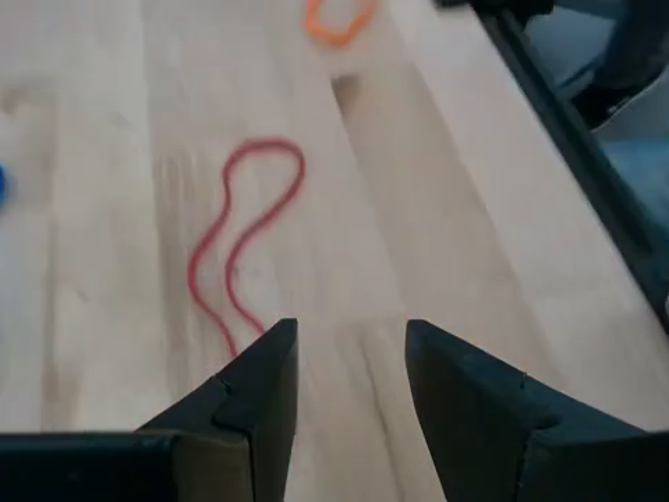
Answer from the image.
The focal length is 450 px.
farther target (the spot at column 544, row 371, the spot at column 335, row 70): spot at column 335, row 70
farther one between the spot at column 583, row 166 and the spot at column 181, row 350: spot at column 583, row 166
the spot at column 434, row 211 distance from lens (cm): 19.8
distance between the spot at column 41, row 248 and the spot at column 544, row 371 (cm): 20.9
the spot at column 41, row 248 range from camera (cm): 18.8
camera depth of the spot at column 650, row 269 (cm): 18.3
direct distance the spot at column 434, row 211–the spot at column 650, row 269 (cm): 8.7
3D distance between the spot at column 181, row 350 and the spot at column 583, row 166 (cm): 19.2
